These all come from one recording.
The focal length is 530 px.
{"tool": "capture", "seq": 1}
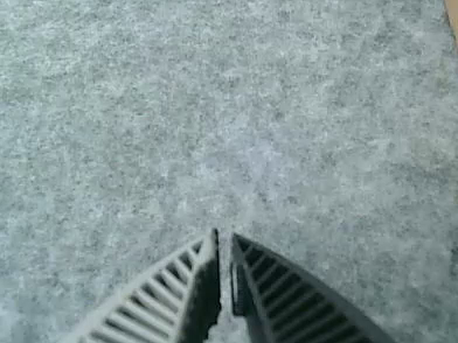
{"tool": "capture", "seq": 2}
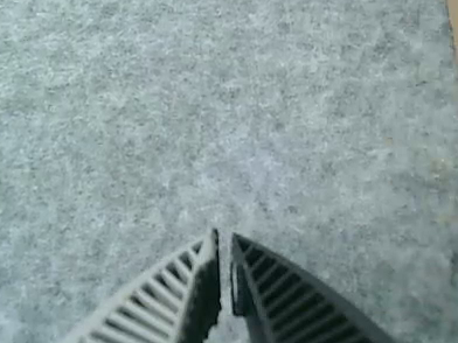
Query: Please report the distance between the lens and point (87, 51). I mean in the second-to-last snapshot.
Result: 20.5 centimeters
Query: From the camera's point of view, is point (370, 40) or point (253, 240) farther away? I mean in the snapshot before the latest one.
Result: Point (370, 40)
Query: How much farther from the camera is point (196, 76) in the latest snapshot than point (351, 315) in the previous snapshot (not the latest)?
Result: 11.2 centimeters
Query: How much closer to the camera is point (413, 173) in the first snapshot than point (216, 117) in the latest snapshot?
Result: 3.0 centimeters
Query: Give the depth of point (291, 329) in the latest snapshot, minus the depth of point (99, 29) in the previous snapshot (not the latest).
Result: -11.3 centimeters
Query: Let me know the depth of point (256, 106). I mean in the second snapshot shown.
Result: 20.0 centimeters
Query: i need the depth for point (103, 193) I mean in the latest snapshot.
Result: 19.0 centimeters
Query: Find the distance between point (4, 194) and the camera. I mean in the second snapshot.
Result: 19.4 centimeters
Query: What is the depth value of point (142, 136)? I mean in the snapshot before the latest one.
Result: 18.6 centimeters
